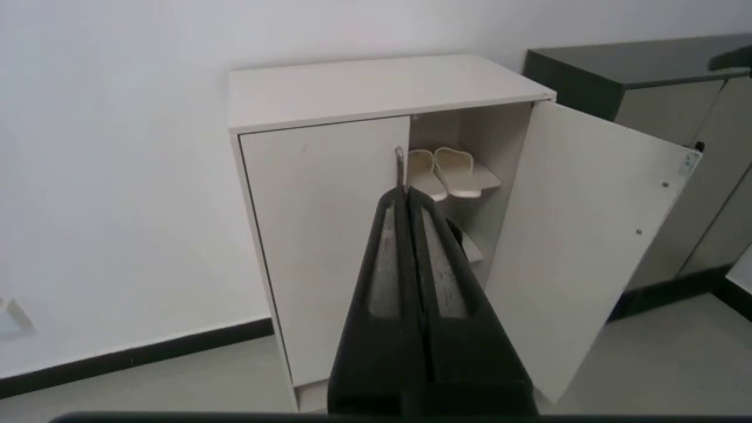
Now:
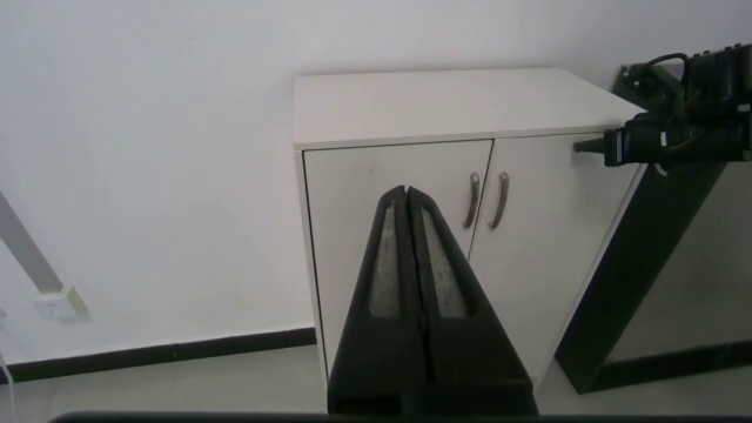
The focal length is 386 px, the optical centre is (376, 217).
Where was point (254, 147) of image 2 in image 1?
[195, 142]
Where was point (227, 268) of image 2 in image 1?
[178, 265]
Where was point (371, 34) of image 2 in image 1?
[299, 29]
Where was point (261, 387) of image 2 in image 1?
[223, 380]
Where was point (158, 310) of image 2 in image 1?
[109, 316]
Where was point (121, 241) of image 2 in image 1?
[64, 247]
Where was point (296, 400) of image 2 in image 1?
[260, 388]
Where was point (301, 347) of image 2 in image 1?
[259, 339]
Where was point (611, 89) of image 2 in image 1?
[521, 71]
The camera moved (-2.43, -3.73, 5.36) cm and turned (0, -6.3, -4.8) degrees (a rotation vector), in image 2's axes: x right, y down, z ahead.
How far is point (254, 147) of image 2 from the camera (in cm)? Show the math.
Same point in image 1: (195, 142)
Lens distortion: small
With the camera's turn undone = (195, 142) rotated by (0, 6.3, 4.8) degrees = (251, 133)
Parallax in y = 133 - 147 = -14 px
Pixels from centre = 133 - 217 = -84 px
Depth = (focal length * move down - pixels from centre * move ahead) / parallax = (386 * (-3.73) - (-84) * 5.36) / (-14) = (-1439.78 - (-450.24)) / (-14) = -989.54 / (-14) = 70.7 cm
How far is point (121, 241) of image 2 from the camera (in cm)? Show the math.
Same point in image 1: (64, 247)
Lens distortion: small
With the camera's turn undone = (64, 247) rotated by (0, 6.3, 4.8) degrees = (127, 222)
Parallax in y = 222 - 241 = -19 px
Pixels from centre = 222 - 217 = 5 px
Depth = (focal length * move down - pixels from centre * move ahead) / parallax = (386 * (-3.73) - 5 * 5.36) / (-19) = (-1439.78 - 26.8) / (-19) = -1466.58 / (-19) = 77.2 cm
